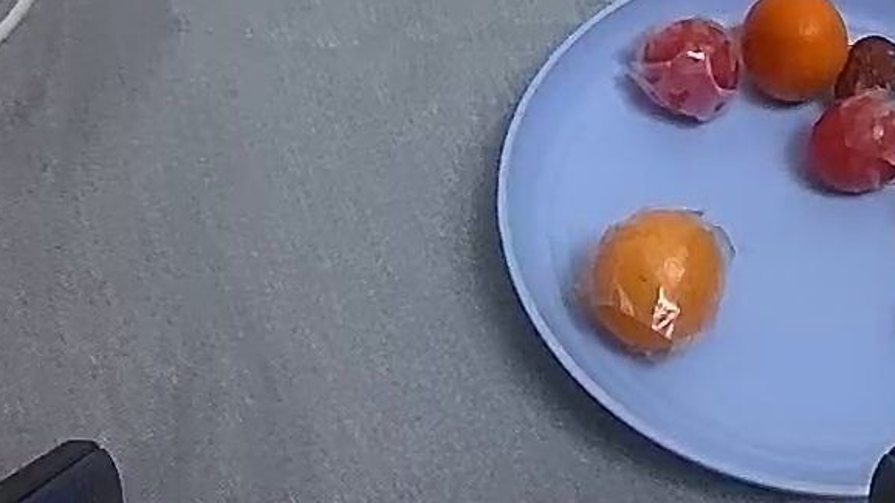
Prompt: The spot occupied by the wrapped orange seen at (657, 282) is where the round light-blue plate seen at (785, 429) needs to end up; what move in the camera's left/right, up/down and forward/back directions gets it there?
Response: 3.6 cm to the left, 4.0 cm up, 0.2 cm forward

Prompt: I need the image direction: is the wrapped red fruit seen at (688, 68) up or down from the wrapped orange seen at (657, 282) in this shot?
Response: Up

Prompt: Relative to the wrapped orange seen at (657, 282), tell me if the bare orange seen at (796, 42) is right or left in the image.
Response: Right

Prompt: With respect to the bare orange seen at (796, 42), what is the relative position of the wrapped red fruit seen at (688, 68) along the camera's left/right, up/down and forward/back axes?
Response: 3.5 cm to the left, 0.9 cm down, 0.2 cm forward

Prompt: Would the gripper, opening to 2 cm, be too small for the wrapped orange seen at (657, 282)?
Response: Yep

